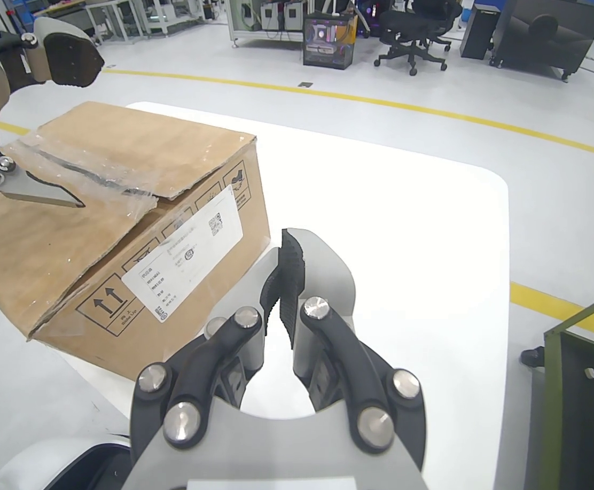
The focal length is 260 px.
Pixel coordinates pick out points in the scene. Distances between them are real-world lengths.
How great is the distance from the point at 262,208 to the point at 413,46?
308.0 cm

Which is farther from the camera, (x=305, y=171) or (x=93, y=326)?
(x=305, y=171)

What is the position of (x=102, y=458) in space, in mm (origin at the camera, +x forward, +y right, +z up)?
(472, -404, -444)

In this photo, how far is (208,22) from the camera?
4.128 meters

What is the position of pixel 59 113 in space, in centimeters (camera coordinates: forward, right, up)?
(219.8, -222.7, 124.1)

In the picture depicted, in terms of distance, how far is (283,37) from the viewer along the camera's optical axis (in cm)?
285.2

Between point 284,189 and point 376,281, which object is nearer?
point 376,281

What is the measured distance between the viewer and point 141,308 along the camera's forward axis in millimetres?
204

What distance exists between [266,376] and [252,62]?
3.272 metres

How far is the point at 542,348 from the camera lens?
0.772 m

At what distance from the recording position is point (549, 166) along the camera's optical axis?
1527 millimetres

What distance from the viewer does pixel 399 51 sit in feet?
8.238

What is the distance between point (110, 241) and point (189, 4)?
5651 millimetres

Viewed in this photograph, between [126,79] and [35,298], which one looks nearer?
[35,298]

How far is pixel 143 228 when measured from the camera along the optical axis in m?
0.188

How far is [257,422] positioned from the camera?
0.197 feet

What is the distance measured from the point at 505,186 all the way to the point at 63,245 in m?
0.613

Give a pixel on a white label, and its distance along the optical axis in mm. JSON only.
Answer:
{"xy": [188, 249], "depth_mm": 230}
